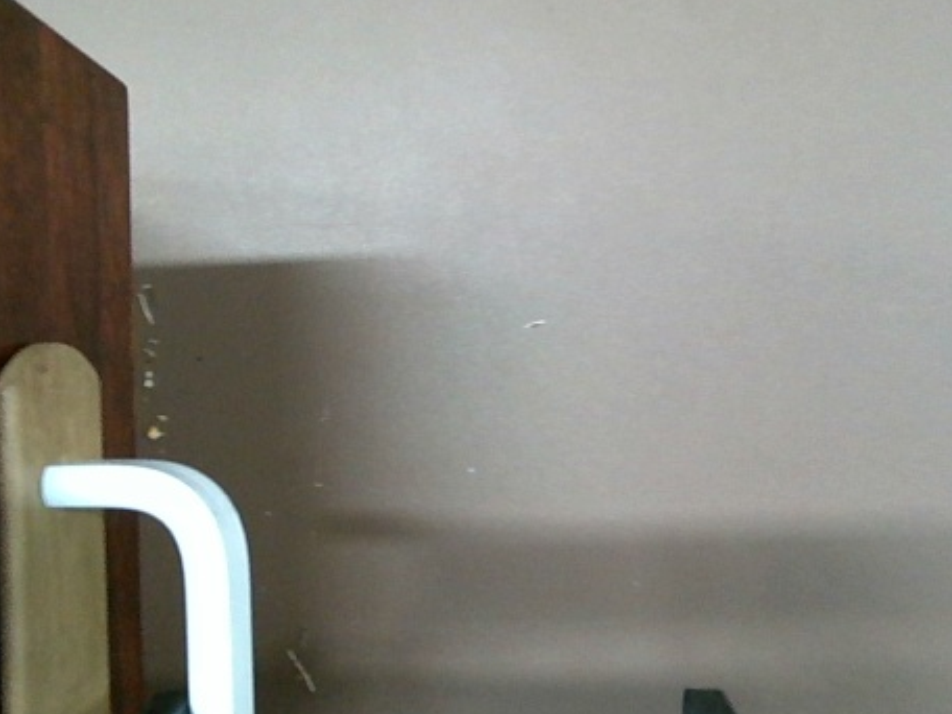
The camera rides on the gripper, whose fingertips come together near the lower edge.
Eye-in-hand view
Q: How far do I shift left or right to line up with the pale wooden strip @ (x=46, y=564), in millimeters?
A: left by 69
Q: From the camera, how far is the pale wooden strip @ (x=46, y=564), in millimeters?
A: 142
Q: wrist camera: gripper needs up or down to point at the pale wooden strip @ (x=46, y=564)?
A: up
